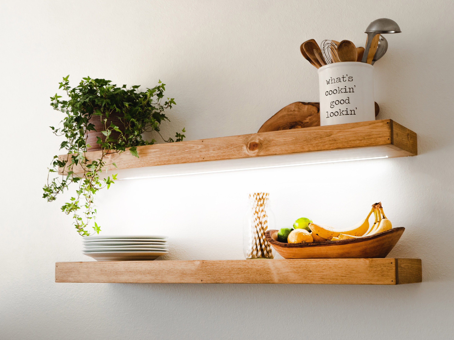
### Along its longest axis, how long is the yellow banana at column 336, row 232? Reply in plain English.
0.18 m or so.

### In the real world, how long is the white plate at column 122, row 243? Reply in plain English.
Maybe 0.26 m.

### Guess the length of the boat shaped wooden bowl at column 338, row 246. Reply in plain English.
About 0.33 m.

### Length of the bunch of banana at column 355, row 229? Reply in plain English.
Estimated 0.22 m.

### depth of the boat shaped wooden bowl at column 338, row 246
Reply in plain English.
The boat shaped wooden bowl at column 338, row 246 sits about 1.75 m away.

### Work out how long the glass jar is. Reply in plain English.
About 0.20 m, I think.

